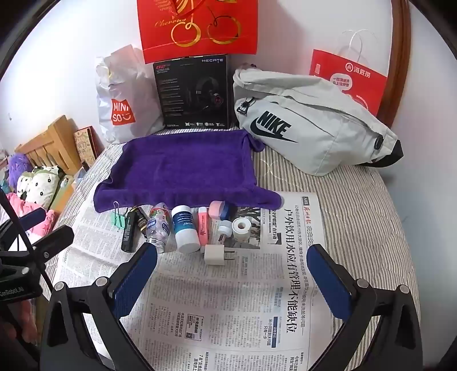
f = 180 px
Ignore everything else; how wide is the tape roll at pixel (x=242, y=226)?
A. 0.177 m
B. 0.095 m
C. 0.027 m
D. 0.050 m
C.
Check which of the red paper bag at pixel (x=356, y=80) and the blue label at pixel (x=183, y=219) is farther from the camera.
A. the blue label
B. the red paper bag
B.
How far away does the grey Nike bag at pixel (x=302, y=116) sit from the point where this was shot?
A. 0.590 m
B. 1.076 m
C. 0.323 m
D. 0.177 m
C.
